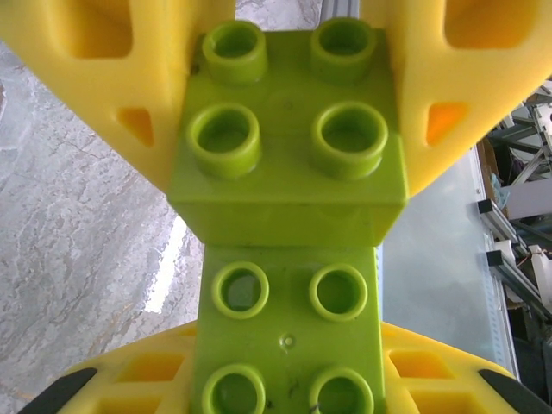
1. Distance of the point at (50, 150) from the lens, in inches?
6.5
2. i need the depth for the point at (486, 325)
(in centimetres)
54.5
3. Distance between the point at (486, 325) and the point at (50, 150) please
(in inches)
24.7
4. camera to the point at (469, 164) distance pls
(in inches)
29.9
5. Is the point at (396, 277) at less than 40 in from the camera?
Yes.
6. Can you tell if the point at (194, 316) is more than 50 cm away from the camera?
No.
